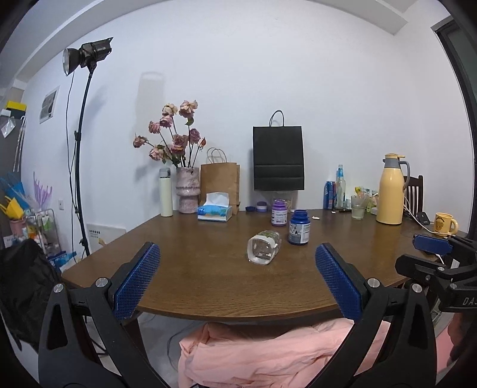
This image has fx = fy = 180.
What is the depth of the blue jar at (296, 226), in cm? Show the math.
Actual span ≈ 6.5 cm
Endpoints: (288, 226), (310, 228)
Span in pixels = √((310 - 288)² + (228 - 226)²) = 22 px
Depth = focal length × actual span / span in pixels = 180 × 6.5 / 22 = 53.2 cm
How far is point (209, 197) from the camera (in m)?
0.88
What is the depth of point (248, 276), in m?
0.35
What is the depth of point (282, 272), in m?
0.36
